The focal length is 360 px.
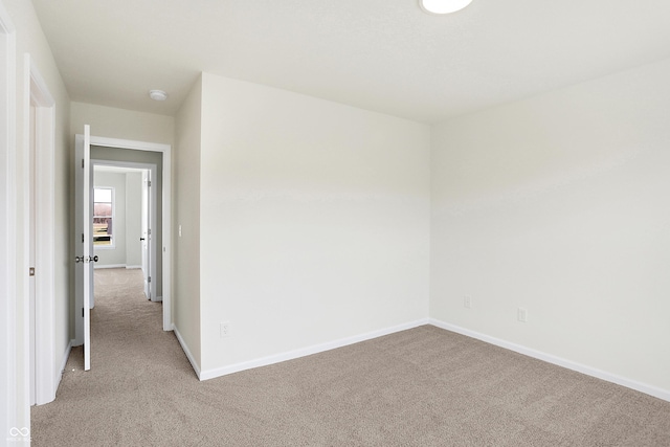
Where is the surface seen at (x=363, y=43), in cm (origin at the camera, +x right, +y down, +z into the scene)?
(19, -118, 234)

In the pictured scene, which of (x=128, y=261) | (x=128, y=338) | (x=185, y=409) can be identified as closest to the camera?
(x=185, y=409)

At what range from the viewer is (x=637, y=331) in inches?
106

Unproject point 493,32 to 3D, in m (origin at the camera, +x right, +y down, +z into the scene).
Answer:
(0.98, -1.17, 2.19)

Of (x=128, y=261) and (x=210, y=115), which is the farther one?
(x=128, y=261)

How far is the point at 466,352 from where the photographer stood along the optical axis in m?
3.43

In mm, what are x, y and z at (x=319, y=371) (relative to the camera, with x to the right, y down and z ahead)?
(-128, 1245, 3000)

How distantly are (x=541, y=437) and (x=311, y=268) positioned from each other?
211 cm

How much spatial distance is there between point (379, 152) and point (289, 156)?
1.12 metres

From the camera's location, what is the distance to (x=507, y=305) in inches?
140

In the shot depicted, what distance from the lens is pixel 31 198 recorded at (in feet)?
7.99

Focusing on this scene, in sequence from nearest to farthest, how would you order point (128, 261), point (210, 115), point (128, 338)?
point (210, 115) < point (128, 338) < point (128, 261)

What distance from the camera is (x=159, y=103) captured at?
3.53m

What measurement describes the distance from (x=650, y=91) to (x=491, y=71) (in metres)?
1.13

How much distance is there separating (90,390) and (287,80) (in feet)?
9.31

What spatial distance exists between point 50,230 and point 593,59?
402 cm

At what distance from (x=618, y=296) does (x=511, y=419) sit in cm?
138

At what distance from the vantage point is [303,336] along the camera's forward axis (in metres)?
3.35

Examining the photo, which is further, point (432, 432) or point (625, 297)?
point (625, 297)

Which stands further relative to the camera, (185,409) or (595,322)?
(595,322)

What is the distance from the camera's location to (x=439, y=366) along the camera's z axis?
3.09 meters

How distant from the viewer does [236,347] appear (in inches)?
117

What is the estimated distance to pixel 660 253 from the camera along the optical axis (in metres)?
2.58
